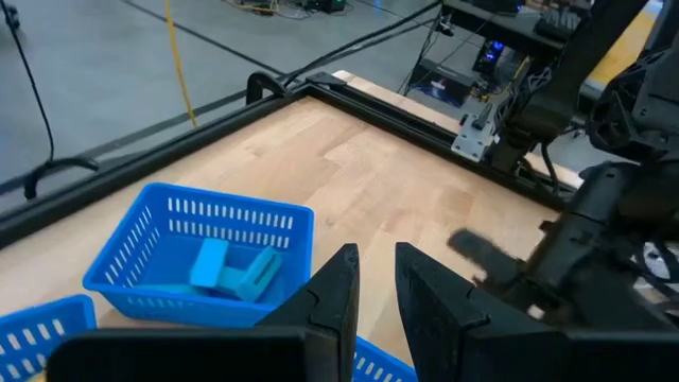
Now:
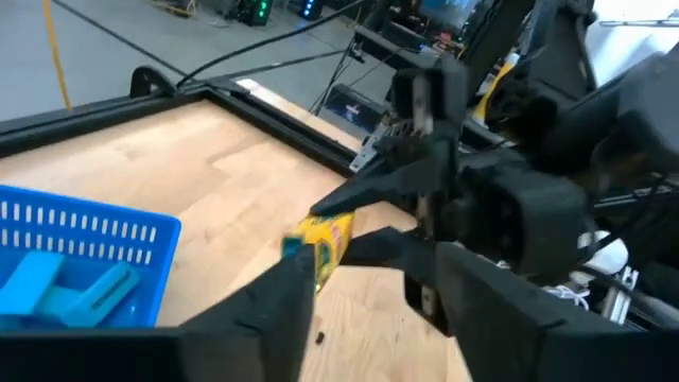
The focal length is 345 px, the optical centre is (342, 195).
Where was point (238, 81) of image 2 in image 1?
[333, 73]
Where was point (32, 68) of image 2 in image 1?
[157, 82]
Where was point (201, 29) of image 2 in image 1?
[284, 24]
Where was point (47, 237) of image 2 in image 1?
[213, 226]
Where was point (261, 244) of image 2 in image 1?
[375, 228]
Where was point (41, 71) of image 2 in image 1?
[163, 84]
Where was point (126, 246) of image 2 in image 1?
[269, 233]
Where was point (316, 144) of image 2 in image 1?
[415, 128]
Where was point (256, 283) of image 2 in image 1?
on the gripper
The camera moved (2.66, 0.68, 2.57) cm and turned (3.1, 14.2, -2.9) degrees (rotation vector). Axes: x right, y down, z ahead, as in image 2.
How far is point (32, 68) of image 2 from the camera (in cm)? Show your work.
Same point in image 1: (157, 82)
Lens distortion: small
Corrected for the turn = (157, 82) rotated by (-3.1, -14.2, 2.9) degrees = (39, 70)
Shift in x = 39 − 32 = 7 px, too small to triangulate
Depth by eye ≈ 195.3 cm
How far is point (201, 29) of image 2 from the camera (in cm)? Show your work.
Same point in image 1: (284, 24)
Lens distortion: small
Corrected for the turn = (284, 24) rotated by (-3.1, -14.2, 2.9) degrees = (202, 30)
Shift in x = 202 − 201 = 1 px, too small to triangulate
Depth by eye ≈ 381.2 cm
